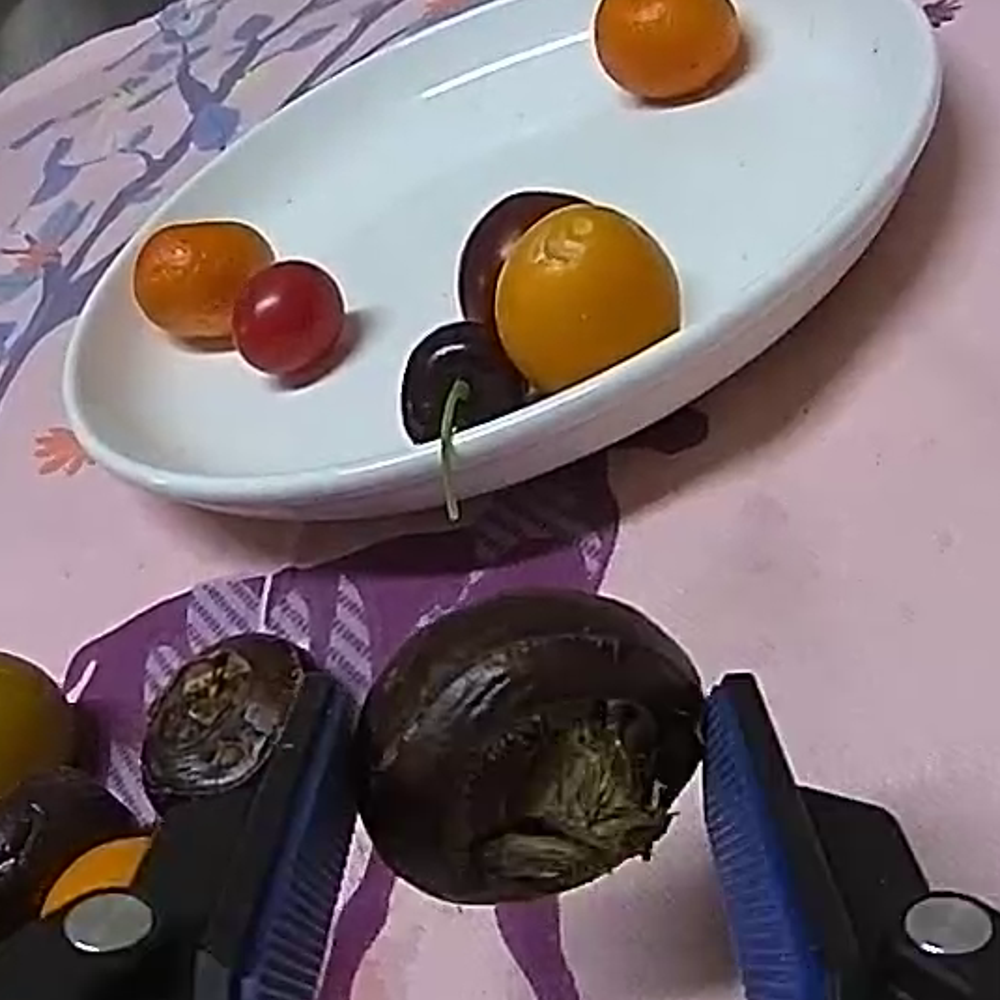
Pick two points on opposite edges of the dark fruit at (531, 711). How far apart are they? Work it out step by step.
Physical size ~ 3.4 cm
Opposite edges: (528, 591), (538, 898)
Size in pixels = sqrt((538 - 528)**2 + (898 - 591)**2) = 307 px
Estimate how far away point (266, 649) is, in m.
0.21
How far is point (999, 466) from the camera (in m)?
0.20
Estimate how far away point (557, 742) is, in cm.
11.2
